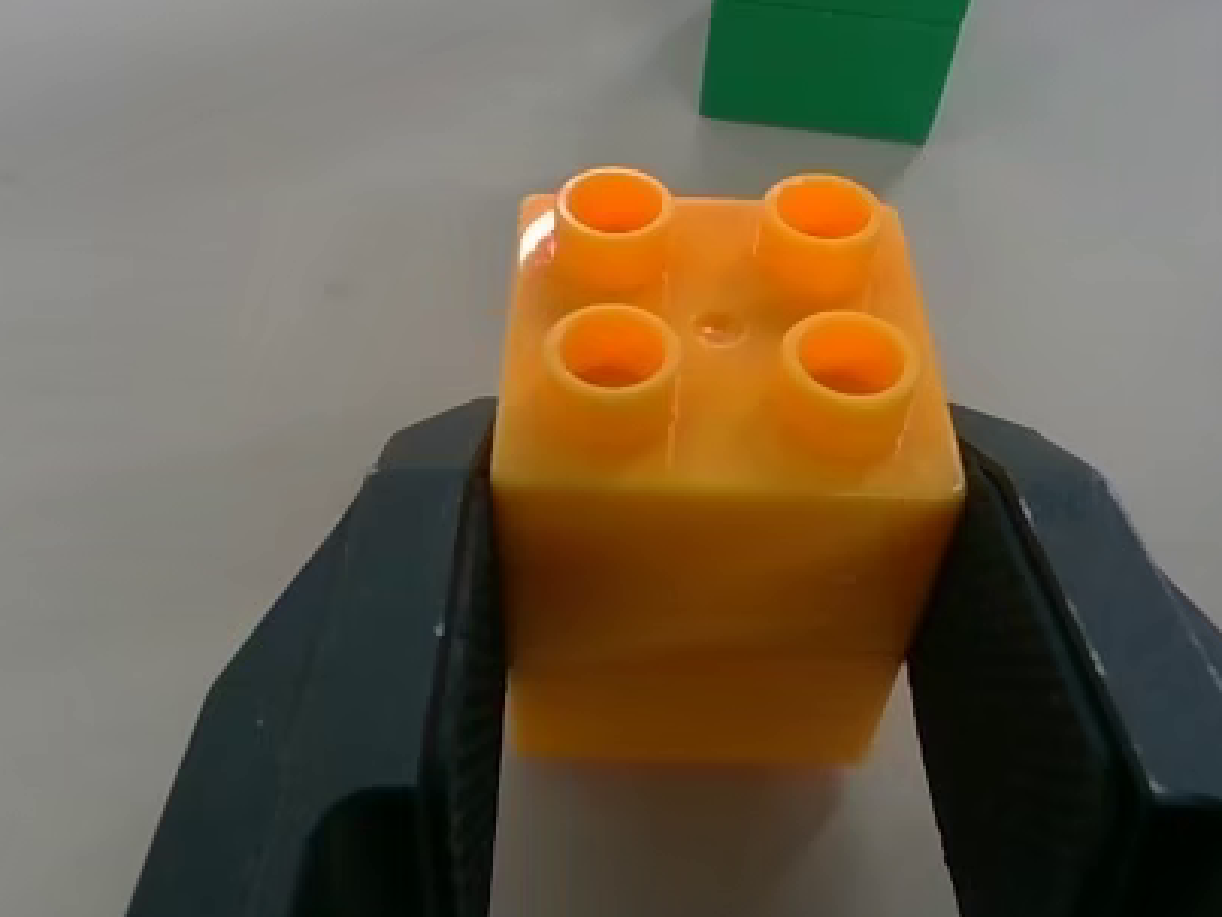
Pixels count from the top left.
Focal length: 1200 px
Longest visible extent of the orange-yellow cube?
4.5 centimeters
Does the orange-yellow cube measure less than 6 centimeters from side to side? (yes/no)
yes
